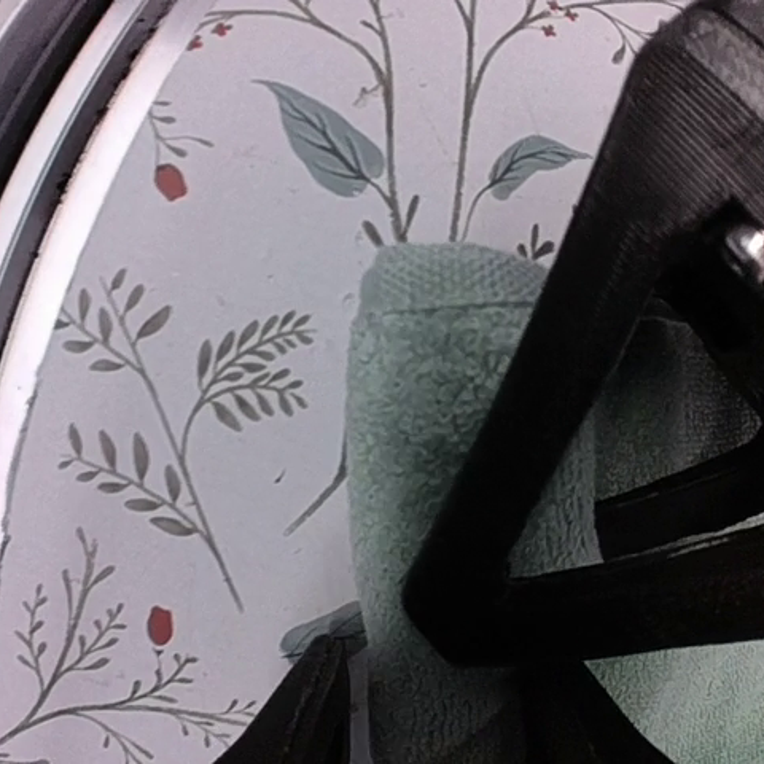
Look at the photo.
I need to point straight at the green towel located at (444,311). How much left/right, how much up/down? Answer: Right: 0.001 m and up: 0.066 m
